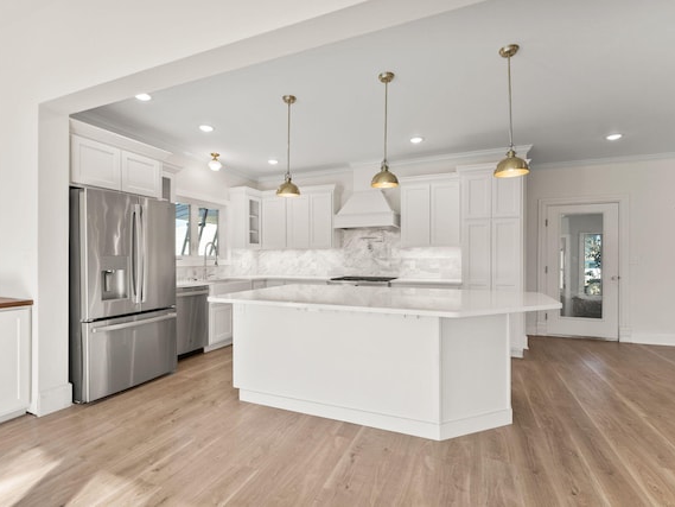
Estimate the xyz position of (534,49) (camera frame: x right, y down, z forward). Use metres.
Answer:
(1.38, -1.44, 2.58)

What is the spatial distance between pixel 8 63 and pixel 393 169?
4500 mm

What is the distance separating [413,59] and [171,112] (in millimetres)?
2447

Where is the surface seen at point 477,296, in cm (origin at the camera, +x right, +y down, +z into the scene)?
(109, 33, 286)

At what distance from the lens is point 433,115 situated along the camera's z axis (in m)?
3.79

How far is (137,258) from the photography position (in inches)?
130

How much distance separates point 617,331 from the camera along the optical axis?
5.52 metres

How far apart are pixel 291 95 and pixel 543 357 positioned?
13.9 ft

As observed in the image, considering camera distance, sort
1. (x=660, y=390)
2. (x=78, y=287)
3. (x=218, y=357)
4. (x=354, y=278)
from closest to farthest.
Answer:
(x=78, y=287), (x=660, y=390), (x=218, y=357), (x=354, y=278)

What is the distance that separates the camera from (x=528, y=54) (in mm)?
2641

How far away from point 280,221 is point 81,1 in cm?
392

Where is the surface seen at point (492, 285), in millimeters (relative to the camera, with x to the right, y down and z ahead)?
(2006, 415, 4735)

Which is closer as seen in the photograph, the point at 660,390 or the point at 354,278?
the point at 660,390

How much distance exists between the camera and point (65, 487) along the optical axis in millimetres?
1859

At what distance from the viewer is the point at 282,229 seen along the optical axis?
6025mm

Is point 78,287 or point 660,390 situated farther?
point 660,390

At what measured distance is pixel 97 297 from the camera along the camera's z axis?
297 centimetres

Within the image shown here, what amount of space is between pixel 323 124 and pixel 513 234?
273cm

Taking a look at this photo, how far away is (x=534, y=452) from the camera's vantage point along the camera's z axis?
230 centimetres

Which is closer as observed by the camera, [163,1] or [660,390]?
[163,1]

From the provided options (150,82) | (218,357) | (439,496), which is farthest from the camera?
(218,357)

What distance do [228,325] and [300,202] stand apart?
2274 mm

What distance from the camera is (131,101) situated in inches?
132
